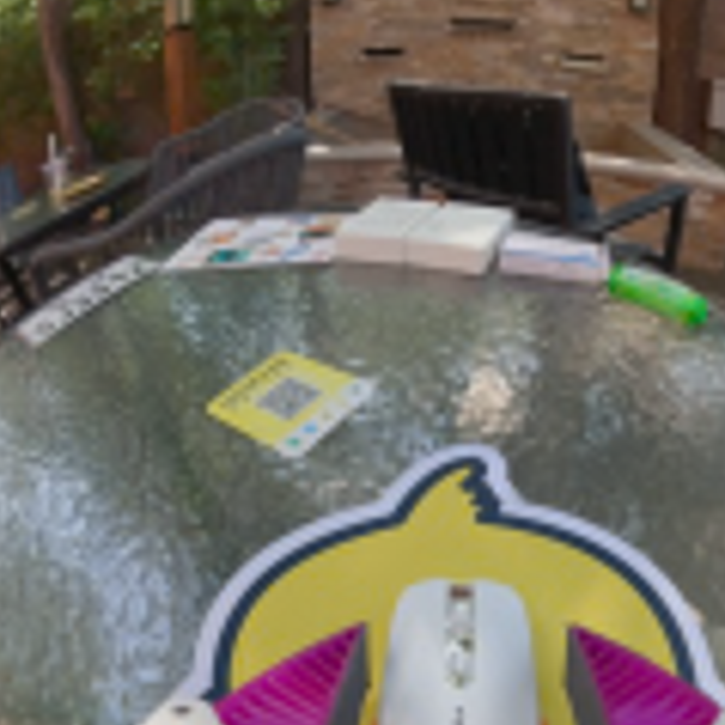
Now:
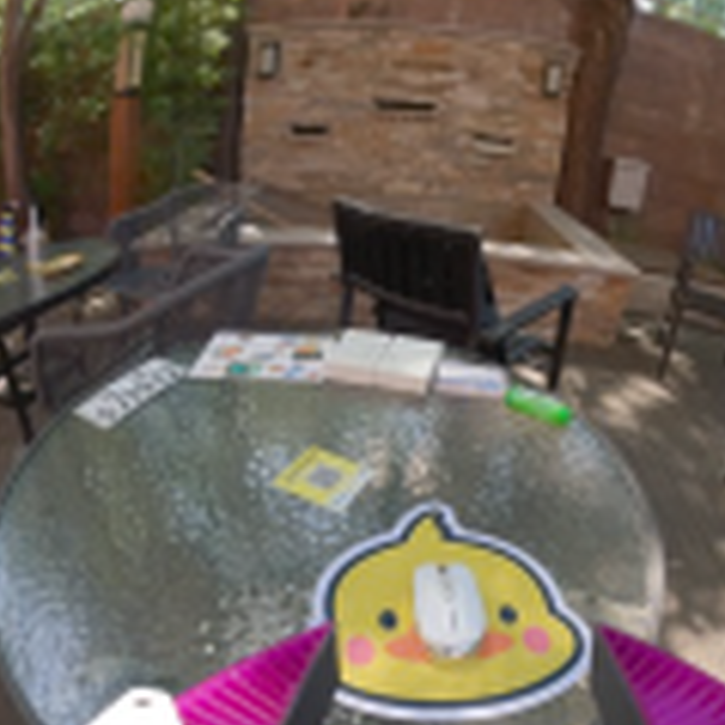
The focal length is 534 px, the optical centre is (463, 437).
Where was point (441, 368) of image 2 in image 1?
[509, 239]
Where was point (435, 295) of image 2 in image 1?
[515, 182]
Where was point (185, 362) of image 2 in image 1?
[162, 256]
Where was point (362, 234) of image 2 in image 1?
[422, 116]
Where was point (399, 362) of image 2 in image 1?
[444, 231]
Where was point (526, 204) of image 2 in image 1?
[623, 123]
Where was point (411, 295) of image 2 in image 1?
[486, 185]
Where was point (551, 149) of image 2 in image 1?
[644, 66]
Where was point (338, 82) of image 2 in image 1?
[409, 3]
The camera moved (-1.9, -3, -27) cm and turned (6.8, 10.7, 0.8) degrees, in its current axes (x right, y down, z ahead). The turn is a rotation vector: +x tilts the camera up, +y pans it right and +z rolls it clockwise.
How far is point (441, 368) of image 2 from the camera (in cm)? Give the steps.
Same point in image 1: (509, 239)
Lens distortion: too large to triangulate
Estimated depth ≈ 79.5 cm
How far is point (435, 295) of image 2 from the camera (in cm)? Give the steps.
Same point in image 1: (515, 182)
Lens distortion: too large to triangulate
Estimated depth ≈ 126.6 cm
